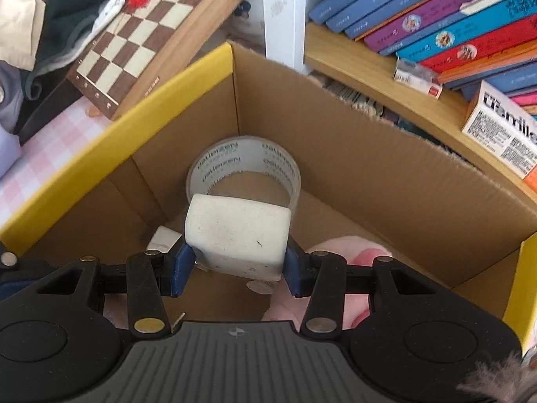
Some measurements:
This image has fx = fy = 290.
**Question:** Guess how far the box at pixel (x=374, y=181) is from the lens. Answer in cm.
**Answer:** 17 cm

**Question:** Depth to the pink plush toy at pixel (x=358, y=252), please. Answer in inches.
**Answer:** 5 in

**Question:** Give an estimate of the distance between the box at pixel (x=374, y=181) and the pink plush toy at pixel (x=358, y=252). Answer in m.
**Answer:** 0.06 m

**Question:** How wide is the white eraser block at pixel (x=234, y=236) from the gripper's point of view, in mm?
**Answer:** 45 mm

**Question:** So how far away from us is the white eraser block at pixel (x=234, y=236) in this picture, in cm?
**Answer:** 12 cm

